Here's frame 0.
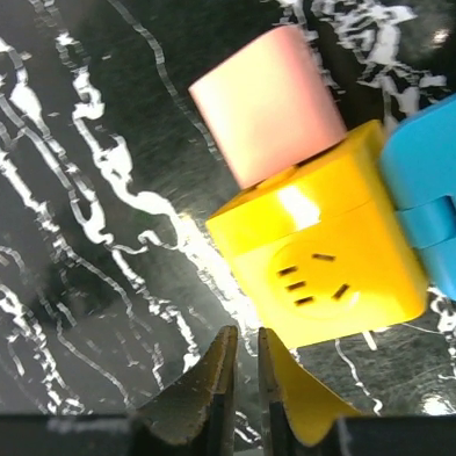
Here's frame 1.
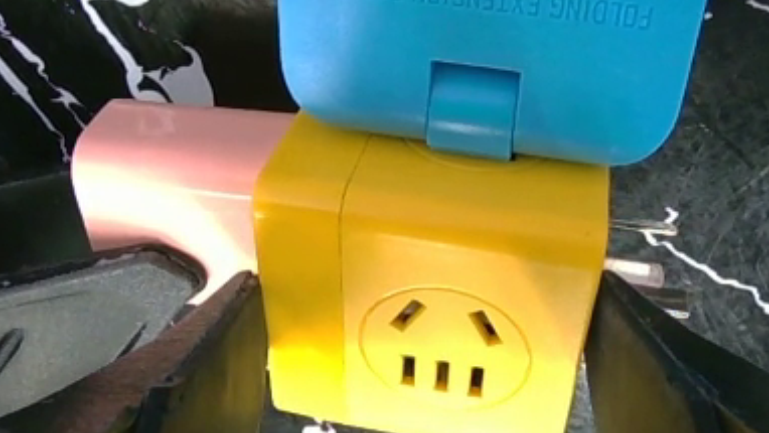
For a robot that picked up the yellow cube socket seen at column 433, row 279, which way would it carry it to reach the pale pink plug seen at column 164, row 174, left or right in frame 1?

left

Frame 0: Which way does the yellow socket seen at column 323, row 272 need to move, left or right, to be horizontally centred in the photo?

left

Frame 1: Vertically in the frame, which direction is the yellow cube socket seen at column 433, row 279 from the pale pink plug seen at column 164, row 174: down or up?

down

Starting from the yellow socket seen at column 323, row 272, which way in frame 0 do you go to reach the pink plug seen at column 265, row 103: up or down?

up

